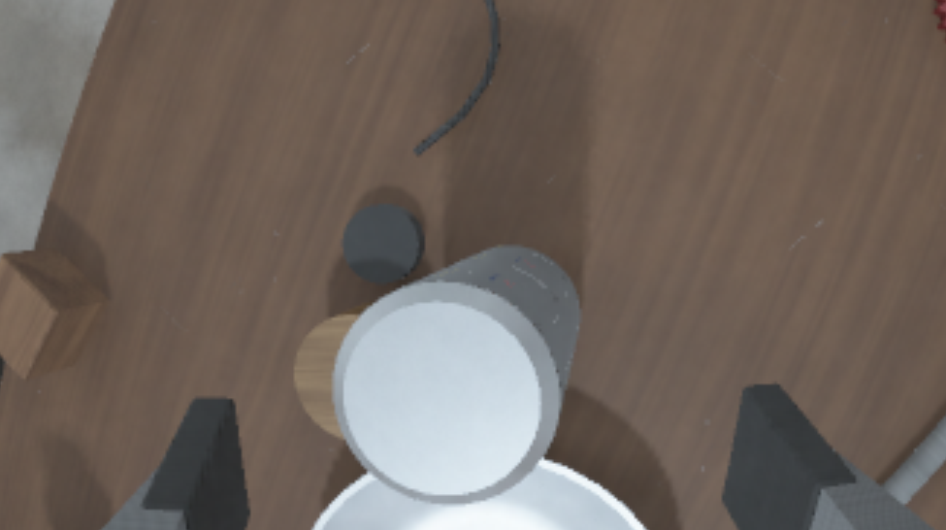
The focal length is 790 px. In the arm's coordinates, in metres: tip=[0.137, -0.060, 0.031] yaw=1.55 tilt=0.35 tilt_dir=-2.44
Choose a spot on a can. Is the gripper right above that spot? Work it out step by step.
Can: pixel (461, 377)
Going straight down, the gripper lands at: (535, 365)
Gap right in the picture ≈ -0.016 m
Gap up in the picture ≈ -0.003 m
Picture right, in the arm's axes = (cos(yaw), sin(yaw)) = (cos(1.55), sin(1.55)) = (0.021, 1.000)
Picture up, in the arm's axes = (-sin(yaw), cos(yaw)) = (-1.000, 0.021)
Move = gap right · picture right + gap up · picture up = -0.016 · (0.021, 1.000) + (-0.003) · (-1.000, 0.021) = (0.003, -0.016) m
Target = tip + move = (0.137, -0.060) + (0.003, -0.016) = (0.140, -0.076) m
Length of the move = √(0.003² + (-0.016)²) = 0.016 m
Lined up (within 0.02 m)? 0.016 < 0.02, so yes
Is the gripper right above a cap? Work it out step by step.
Cap: pixel (382, 243)
Going straight down, the gripper lands at: (535, 365)
Gap right in the picture ≈ -0.069 m
Gap up in the picture ≈ 0.019 m
Picture right, in the arm's axes = (cos(yaw), sin(yaw)) = (cos(1.55), sin(1.55)) = (0.021, 1.000)
Picture up, in the arm's axes = (-sin(yaw), cos(yaw)) = (-1.000, 0.021)
Move = gap right · picture right + gap up · picture up = -0.069 · (0.021, 1.000) + 0.019 · (-1.000, 0.021) = (-0.020, -0.069) m
Target = tip + move = (0.137, -0.060) + (-0.020, -0.069) = (0.117, -0.129) m
Length of the move = √((-0.020)² + (-0.069)²) = 0.072 m
Lined up (within 0.02 m)? 0.072 ≥ 0.02, so no
